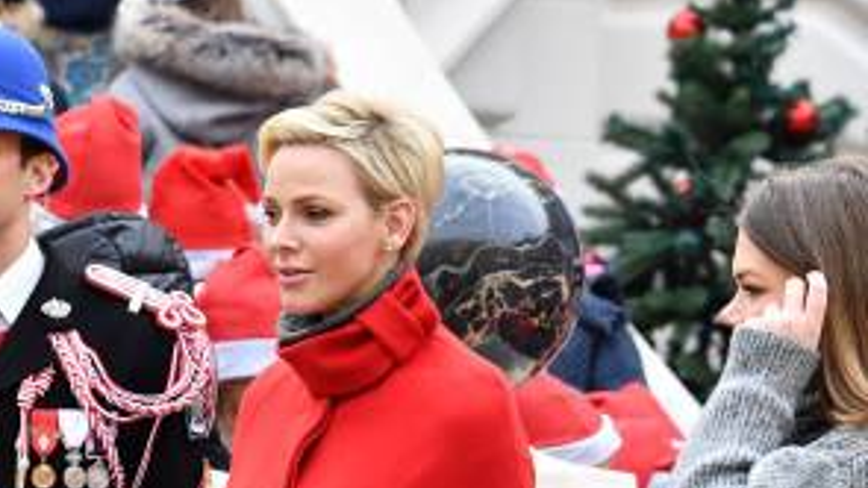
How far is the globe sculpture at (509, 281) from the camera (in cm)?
1353.9
